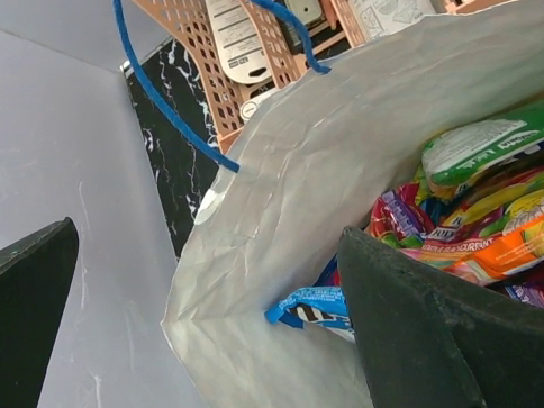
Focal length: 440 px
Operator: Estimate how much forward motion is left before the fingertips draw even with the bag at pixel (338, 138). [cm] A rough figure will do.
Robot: 12 cm
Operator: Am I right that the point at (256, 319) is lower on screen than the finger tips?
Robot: yes
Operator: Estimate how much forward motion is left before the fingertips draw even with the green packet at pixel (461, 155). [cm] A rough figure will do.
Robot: 10 cm
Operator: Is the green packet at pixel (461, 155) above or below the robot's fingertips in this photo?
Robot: above
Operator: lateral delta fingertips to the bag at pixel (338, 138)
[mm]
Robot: right: 86 mm
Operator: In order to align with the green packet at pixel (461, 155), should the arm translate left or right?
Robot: right
